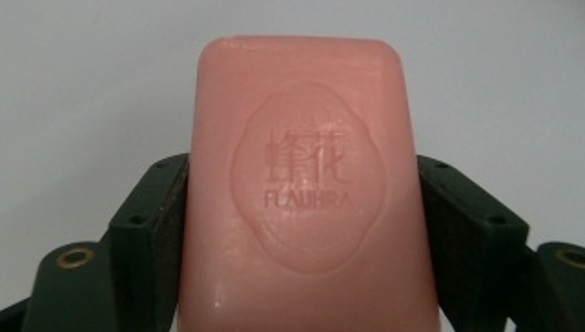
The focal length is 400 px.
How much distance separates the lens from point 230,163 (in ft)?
0.25

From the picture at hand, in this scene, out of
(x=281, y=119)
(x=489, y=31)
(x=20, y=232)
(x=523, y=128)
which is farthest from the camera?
(x=489, y=31)

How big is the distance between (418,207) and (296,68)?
0.124ft

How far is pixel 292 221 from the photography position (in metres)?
0.07

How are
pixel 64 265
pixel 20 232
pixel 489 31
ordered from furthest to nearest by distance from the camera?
pixel 489 31, pixel 20 232, pixel 64 265

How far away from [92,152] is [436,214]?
138mm

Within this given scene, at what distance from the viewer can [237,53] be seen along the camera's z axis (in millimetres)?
83

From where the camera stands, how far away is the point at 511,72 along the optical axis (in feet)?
0.69

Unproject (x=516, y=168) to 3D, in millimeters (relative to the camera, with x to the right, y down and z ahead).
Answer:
(100, 1, 188)

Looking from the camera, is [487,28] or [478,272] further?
[487,28]

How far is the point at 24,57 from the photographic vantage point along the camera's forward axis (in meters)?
0.17

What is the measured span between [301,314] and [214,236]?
21 millimetres

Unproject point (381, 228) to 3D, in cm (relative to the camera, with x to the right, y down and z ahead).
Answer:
(1.7, 1.2, 7.6)

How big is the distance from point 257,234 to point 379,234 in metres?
0.02

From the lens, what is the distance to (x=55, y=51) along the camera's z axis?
0.18 metres

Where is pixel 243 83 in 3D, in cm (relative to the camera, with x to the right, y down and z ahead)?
(-1.0, -1.7, 8.1)

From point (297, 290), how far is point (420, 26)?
18.6 cm

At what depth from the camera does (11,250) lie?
0.14 m

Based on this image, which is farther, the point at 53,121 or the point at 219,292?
the point at 53,121

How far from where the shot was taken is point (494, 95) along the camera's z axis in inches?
8.00

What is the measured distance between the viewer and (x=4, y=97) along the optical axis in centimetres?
16.3

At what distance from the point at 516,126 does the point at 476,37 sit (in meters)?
0.05

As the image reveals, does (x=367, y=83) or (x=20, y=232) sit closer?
(x=367, y=83)
